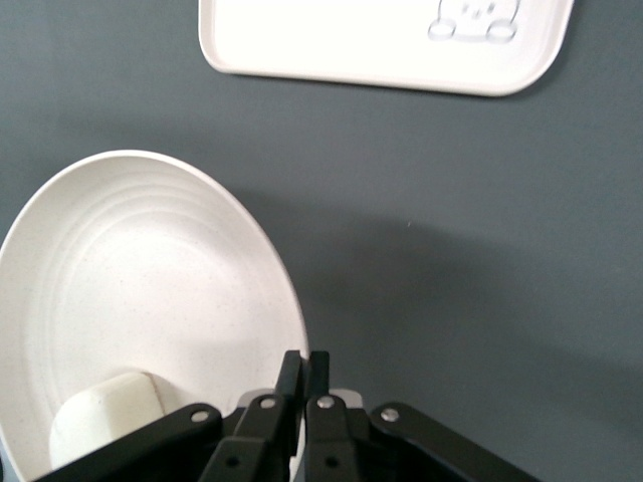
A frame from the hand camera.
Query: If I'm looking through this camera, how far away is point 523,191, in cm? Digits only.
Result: 28.1
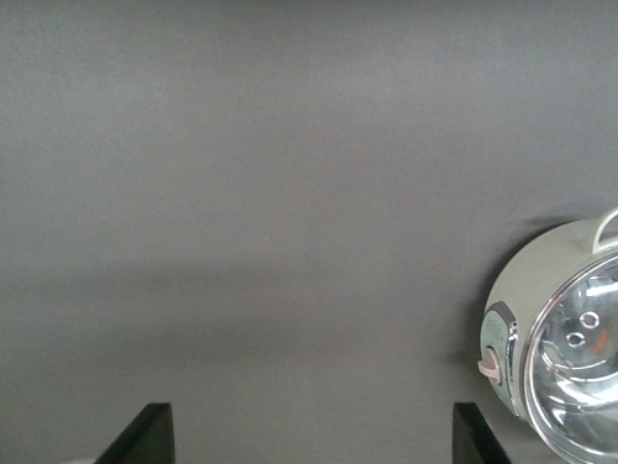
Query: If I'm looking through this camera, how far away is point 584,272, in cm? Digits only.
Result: 41.4
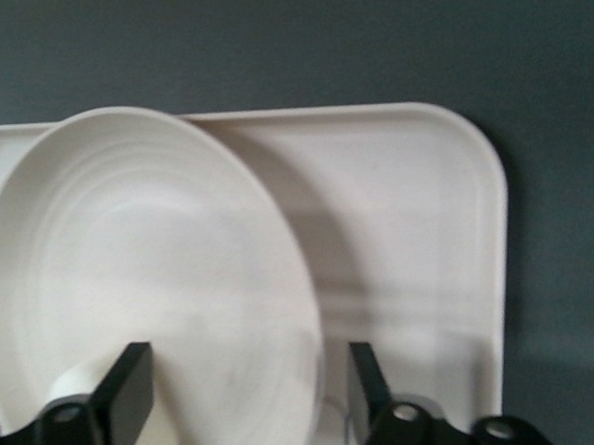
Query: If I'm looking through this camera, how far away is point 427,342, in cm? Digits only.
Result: 20.0
